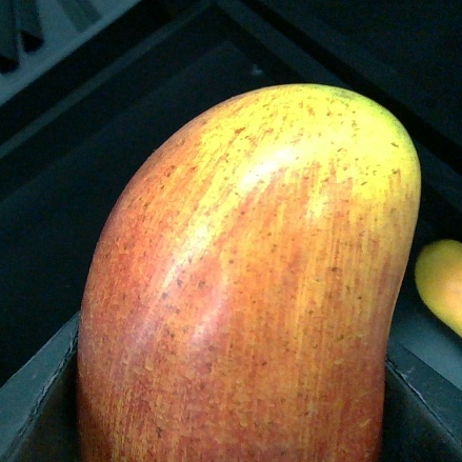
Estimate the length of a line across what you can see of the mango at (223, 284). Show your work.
Actual size ≈ 5.3 cm
Endpoints: (90, 273), (395, 300)
Size in the image = √((395 − 90)² + (300 − 273)²) = 306 px
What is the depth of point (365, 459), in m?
0.069
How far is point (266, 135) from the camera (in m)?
0.068
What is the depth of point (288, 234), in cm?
6.2
